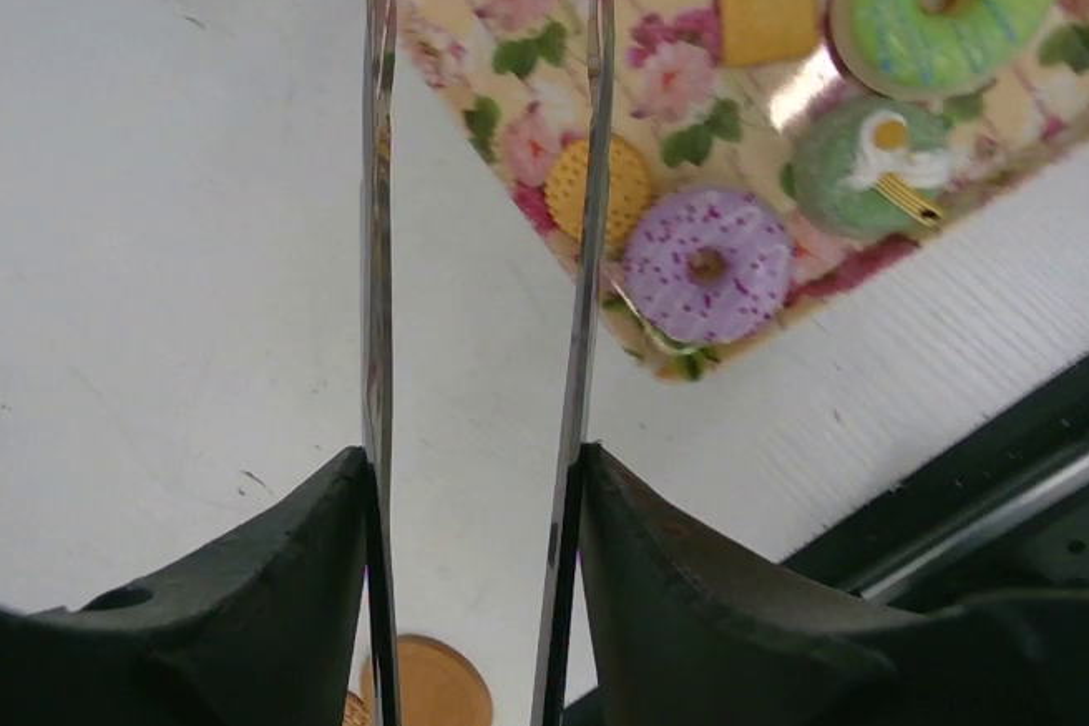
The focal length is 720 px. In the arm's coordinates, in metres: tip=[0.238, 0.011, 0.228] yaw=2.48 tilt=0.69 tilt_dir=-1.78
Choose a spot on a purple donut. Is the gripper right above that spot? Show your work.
Purple donut: pixel (706, 266)
Going straight down, the gripper lands at: (628, 296)
Gap right in the picture ≈ 0.036 m
Gap up in the picture ≈ 0.019 m
Picture right, in the arm's axes = (cos(yaw), sin(yaw)) = (cos(2.48), sin(2.48)) = (-0.789, 0.614)
Picture up, in the arm's axes = (-sin(yaw), cos(yaw)) = (-0.614, -0.789)
Move = gap right * picture right + gap up * picture up = 0.036 * (-0.789, 0.614) + 0.019 * (-0.614, -0.789) = (-0.040, 0.007) m
Target = tip + move = (0.238, 0.011) + (-0.040, 0.007) = (0.198, 0.018) m
Length of the move = sqrt((-0.040)^2 + 0.007^2) = 0.041 m
Lined up (within 0.02 m)? 0.041 >= 0.02, so no
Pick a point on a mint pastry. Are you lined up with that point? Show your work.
Mint pastry: pixel (854, 140)
Going straight down, the gripper lands at: (628, 296)
Gap right in the picture ≈ 0.085 m
Gap up in the picture ≈ 0.069 m
Picture right, in the arm's axes = (cos(yaw), sin(yaw)) = (cos(2.48), sin(2.48)) = (-0.789, 0.614)
Picture up, in the arm's axes = (-sin(yaw), cos(yaw)) = (-0.614, -0.789)
Move = gap right * picture right + gap up * picture up = 0.085 * (-0.789, 0.614) + 0.069 * (-0.614, -0.789) = (-0.109, -0.002) m
Target = tip + move = (0.238, 0.011) + (-0.109, -0.002) = (0.129, 0.009) m
Length of the move = sqrt((-0.109)^2 + (-0.002)^2) = 0.109 m
Lined up (within 0.02 m)? 0.109 >= 0.02, so no
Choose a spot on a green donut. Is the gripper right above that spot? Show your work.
Green donut: pixel (940, 4)
Going straight down, the gripper lands at: (628, 296)
Gap right in the picture ≈ 0.108 m
Gap up in the picture ≈ 0.114 m
Picture right, in the arm's axes = (cos(yaw), sin(yaw)) = (cos(2.48), sin(2.48)) = (-0.789, 0.614)
Picture up, in the arm's axes = (-sin(yaw), cos(yaw)) = (-0.614, -0.789)
Move = gap right * picture right + gap up * picture up = 0.108 * (-0.789, 0.614) + 0.114 * (-0.614, -0.789) = (-0.155, -0.024) m
Target = tip + move = (0.238, 0.011) + (-0.155, -0.024) = (0.083, -0.013) m
Length of the move = sqrt((-0.155)^2 + (-0.024)^2) = 0.157 m
Lined up (within 0.02 m)? 0.157 >= 0.02, so no
